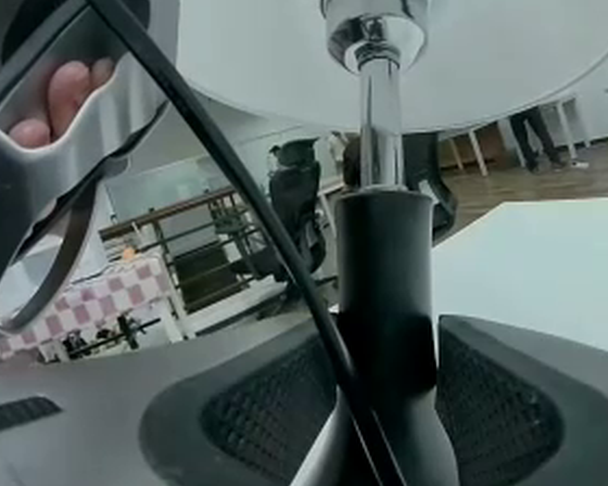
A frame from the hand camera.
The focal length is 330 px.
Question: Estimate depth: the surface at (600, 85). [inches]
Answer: The depth is 91.5 inches.

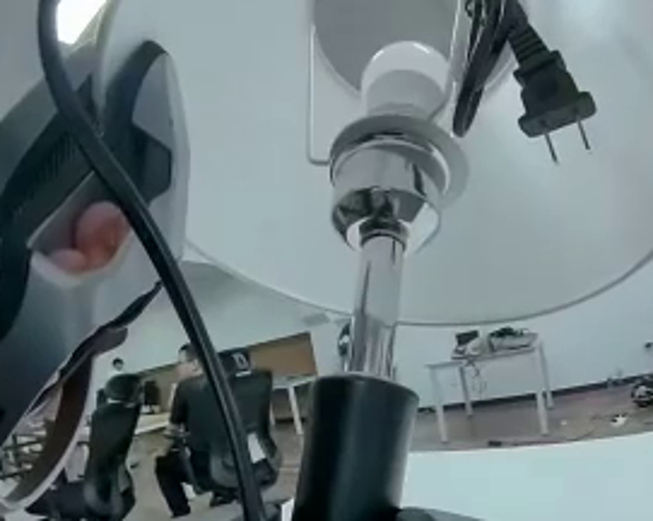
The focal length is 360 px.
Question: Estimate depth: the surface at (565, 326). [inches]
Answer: The depth is 132.7 inches.

